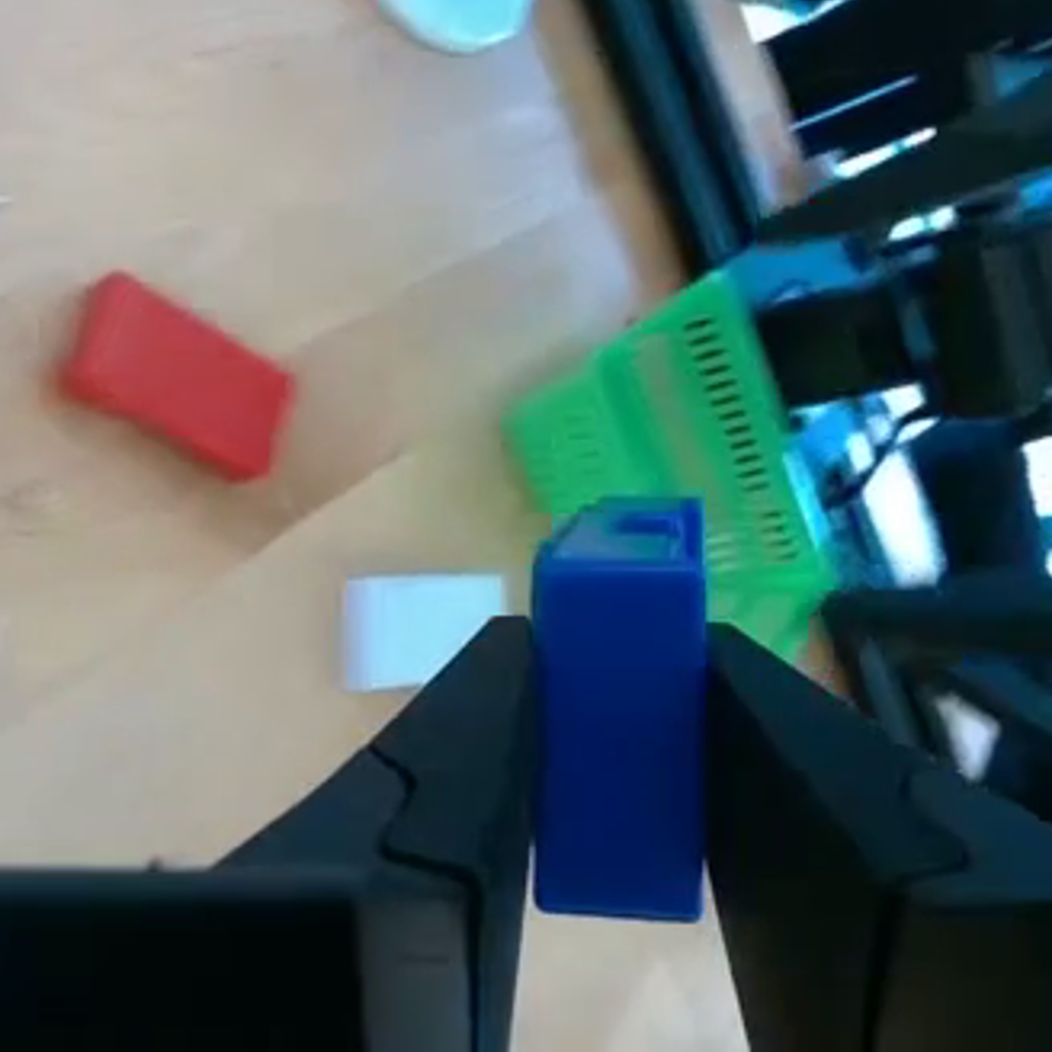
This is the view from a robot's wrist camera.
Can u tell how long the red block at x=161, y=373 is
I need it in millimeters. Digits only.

60

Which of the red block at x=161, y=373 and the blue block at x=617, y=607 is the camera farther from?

red block

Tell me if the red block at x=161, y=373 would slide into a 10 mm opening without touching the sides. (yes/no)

no

